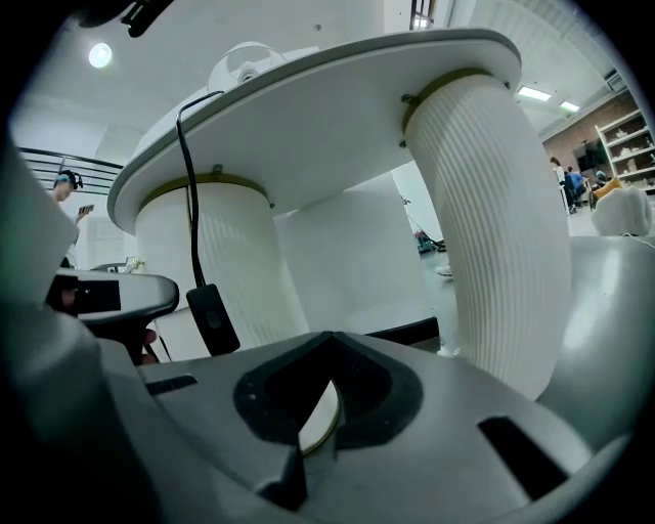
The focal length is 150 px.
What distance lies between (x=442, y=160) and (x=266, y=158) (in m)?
0.343

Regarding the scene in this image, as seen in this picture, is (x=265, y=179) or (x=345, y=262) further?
(x=345, y=262)

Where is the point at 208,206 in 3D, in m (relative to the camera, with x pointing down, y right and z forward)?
(-0.101, -0.238, 0.243)

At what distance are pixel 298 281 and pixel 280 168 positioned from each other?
49.0 cm

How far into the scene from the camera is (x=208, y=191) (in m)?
0.245

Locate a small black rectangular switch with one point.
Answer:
[212, 317]

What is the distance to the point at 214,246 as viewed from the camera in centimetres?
24.4

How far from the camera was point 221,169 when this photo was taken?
250 mm

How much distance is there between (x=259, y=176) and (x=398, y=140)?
0.373 metres

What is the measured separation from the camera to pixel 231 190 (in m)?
0.284

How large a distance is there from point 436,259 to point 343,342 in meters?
2.727

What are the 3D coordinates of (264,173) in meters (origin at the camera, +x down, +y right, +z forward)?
(-0.208, -0.164, 0.333)

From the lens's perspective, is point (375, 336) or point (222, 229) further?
point (375, 336)

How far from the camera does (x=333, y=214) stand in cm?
63.6

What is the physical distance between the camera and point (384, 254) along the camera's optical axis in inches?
24.15

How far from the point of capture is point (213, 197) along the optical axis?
0.251 meters

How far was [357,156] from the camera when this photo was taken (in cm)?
37.8

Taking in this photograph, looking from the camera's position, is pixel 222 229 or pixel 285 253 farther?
pixel 285 253
